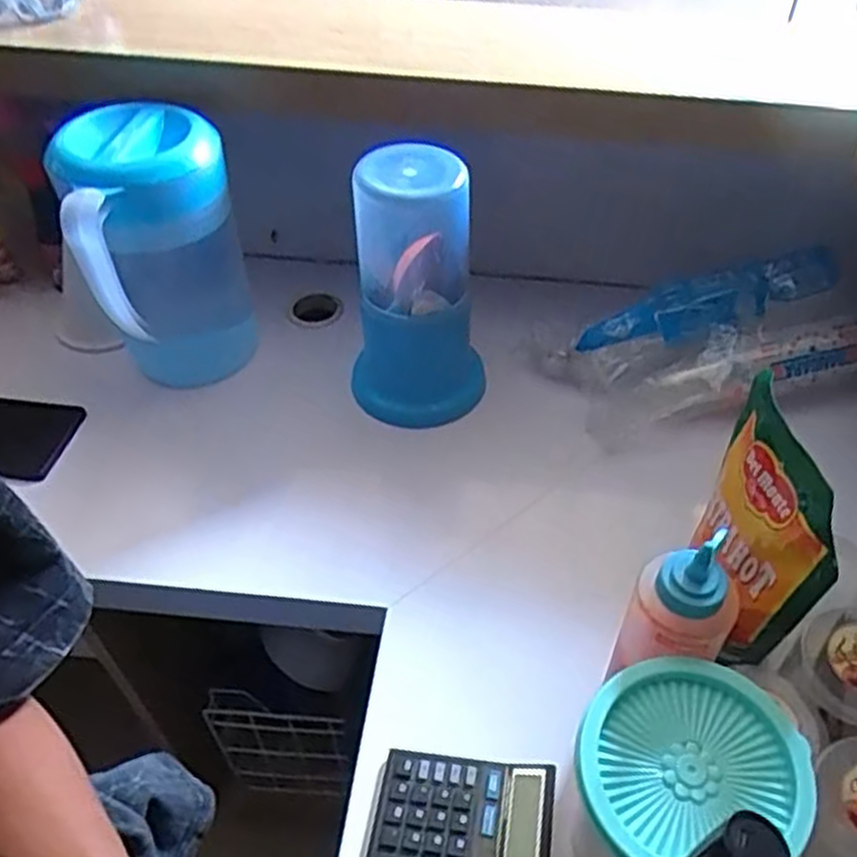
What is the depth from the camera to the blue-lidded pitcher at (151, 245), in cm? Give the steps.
Edges: (124, 103), (178, 387)
Real size across the line of sight ≈ 29.5 cm
Size in pixels = √((178 − 124)² + (387 − 103)²) = 289 px
Focal length ≈ 780 px
Distance = focal length × real size / size in pixels = 780 × 29.5 / 289 = 79.6 cm
